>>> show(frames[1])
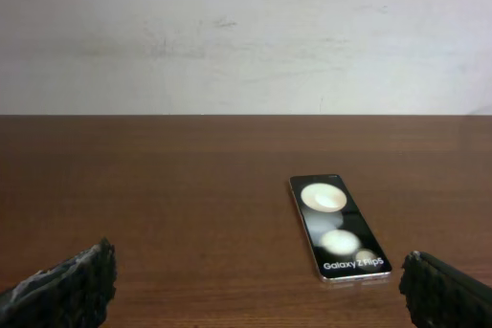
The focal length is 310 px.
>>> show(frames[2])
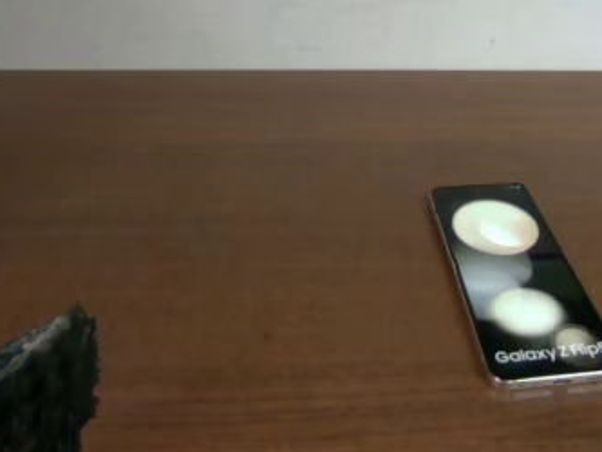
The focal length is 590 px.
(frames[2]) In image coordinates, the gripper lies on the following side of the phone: left.
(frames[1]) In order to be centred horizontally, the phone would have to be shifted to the left.
